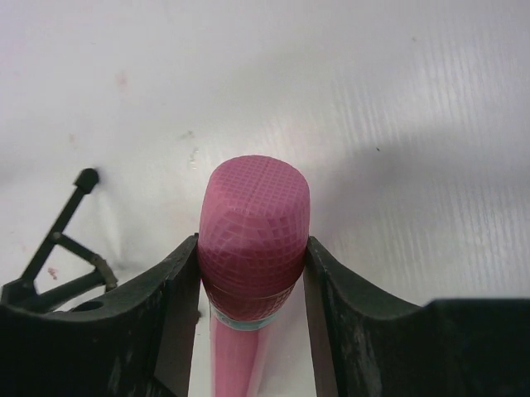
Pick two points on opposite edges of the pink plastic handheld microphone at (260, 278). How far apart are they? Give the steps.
True size ≈ 3.6 cm
Endpoints: (202, 272), (295, 282)
Size in the image = √((295 − 202)² + (282 − 272)²) = 94 px
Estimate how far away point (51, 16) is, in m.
0.28
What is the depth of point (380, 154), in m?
0.19
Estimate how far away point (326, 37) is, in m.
0.19
